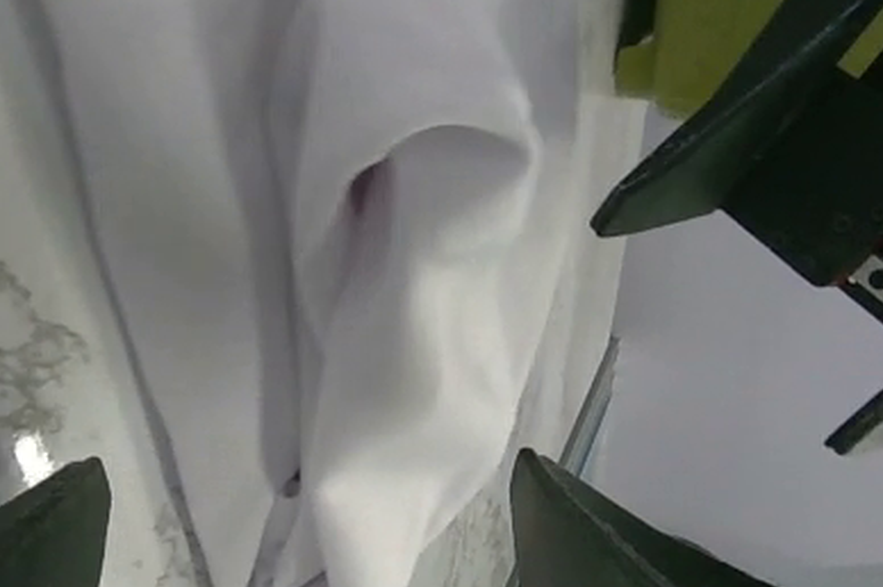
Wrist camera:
Q1. What's the spacing between the jaw tips and the white cloth at column 317, row 55?
A1. 6.7 cm

